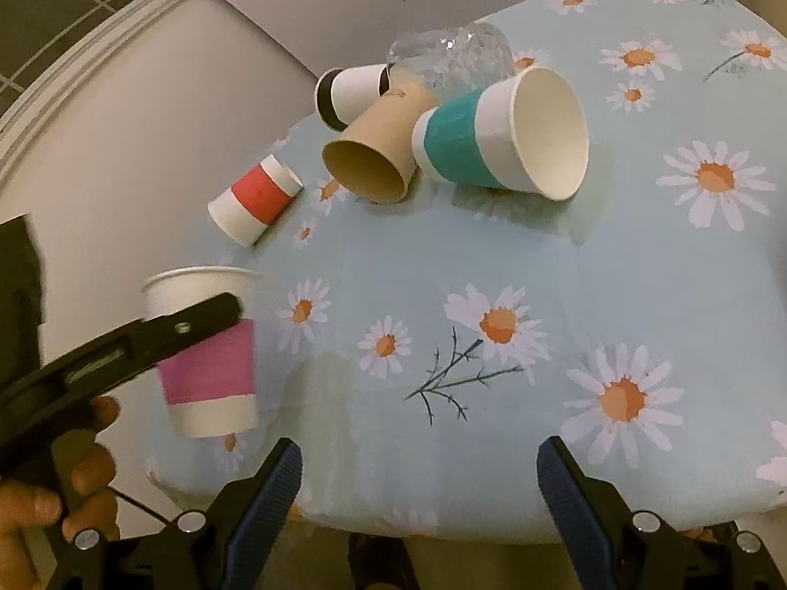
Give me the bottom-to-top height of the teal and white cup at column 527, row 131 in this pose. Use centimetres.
7.0
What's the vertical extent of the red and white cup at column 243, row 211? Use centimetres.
6.7
